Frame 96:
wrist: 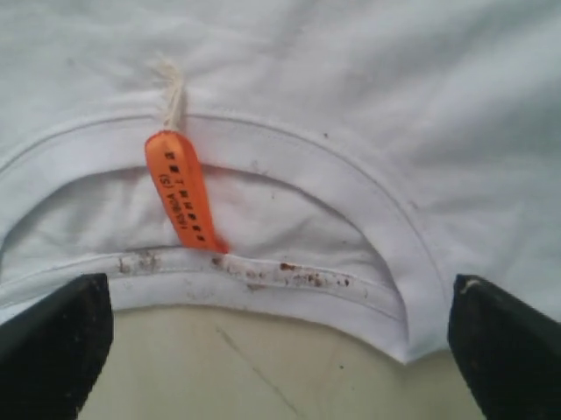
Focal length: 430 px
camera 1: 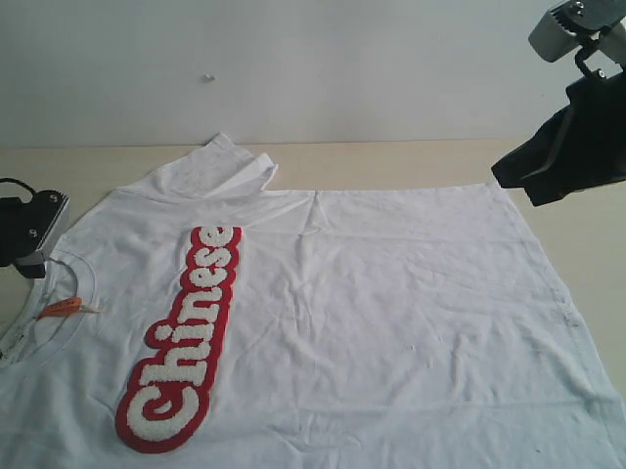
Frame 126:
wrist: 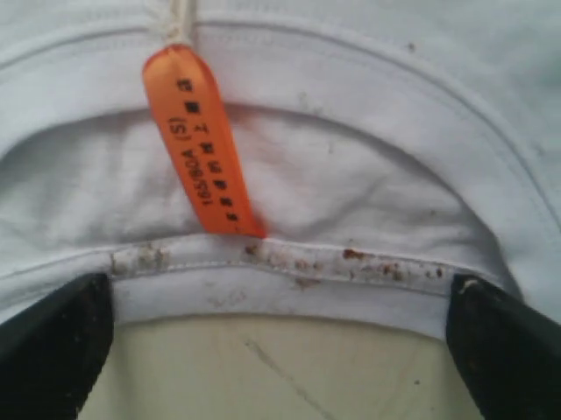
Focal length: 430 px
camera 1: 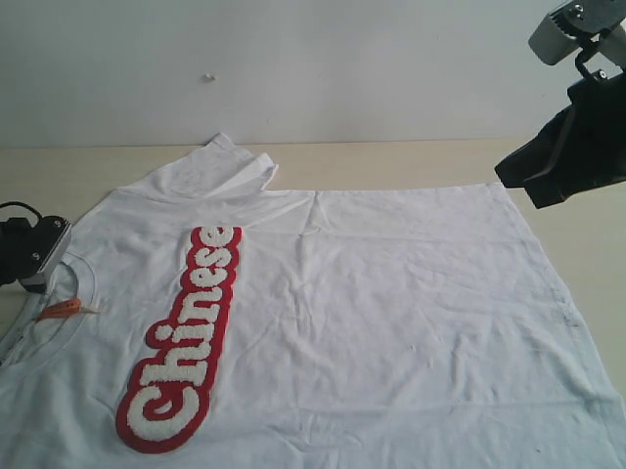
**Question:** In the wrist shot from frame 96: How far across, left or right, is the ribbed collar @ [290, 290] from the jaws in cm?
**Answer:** Probably 0.3 centimeters to the right.

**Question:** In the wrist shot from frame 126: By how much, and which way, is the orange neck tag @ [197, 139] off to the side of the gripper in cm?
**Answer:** 2.0 centimeters to the left to line up with the orange neck tag @ [197, 139].

